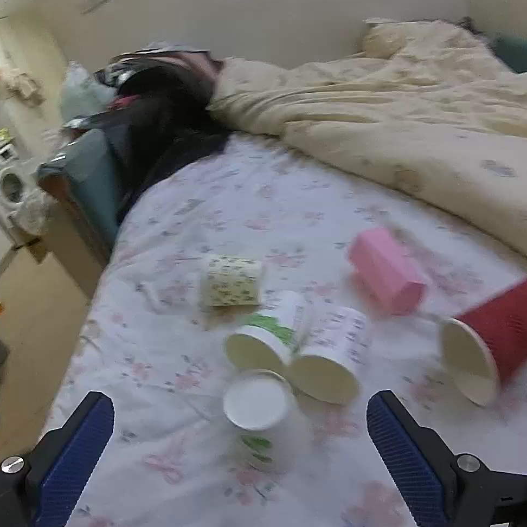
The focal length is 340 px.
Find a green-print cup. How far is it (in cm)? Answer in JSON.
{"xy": [269, 334], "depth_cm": 29.9}
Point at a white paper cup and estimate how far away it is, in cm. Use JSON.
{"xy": [329, 361], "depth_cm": 26.2}
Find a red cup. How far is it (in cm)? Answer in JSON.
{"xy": [486, 344], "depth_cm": 20.5}
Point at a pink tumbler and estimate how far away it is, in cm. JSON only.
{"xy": [384, 266], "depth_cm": 33.7}
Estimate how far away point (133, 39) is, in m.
1.144
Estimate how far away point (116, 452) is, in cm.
31.5
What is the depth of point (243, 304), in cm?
42.2
